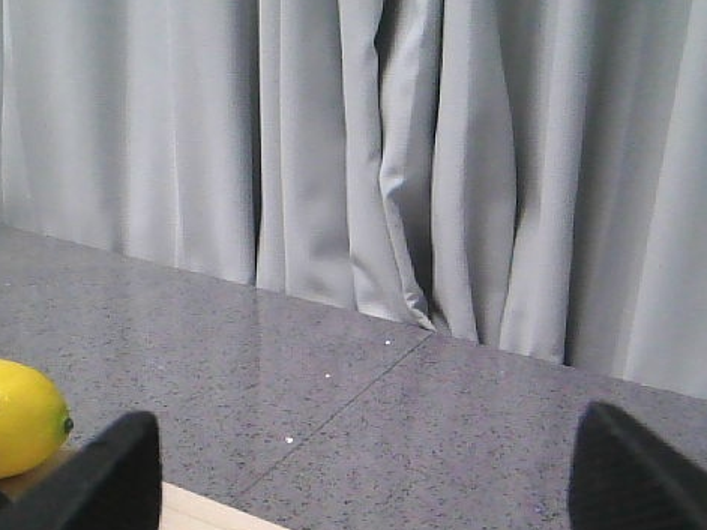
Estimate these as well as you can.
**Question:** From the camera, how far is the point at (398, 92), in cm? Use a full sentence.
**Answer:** In this image, the depth of the point at (398, 92) is roughly 62 centimetres.

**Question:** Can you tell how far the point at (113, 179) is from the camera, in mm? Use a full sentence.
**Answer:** The z-distance from the camera to the point at (113, 179) is 853 millimetres.

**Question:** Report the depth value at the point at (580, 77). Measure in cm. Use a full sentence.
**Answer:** From where the picture was taken, the point at (580, 77) is about 56 centimetres away.

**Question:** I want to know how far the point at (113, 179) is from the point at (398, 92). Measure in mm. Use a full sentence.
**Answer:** Measured point to point, the point at (113, 179) and the point at (398, 92) are 394 millimetres apart.

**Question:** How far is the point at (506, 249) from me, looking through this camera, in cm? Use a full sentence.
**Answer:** Seen from the camera, the point at (506, 249) lies at a depth of 65 centimetres.

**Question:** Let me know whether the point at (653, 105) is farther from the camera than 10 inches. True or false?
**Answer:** True.

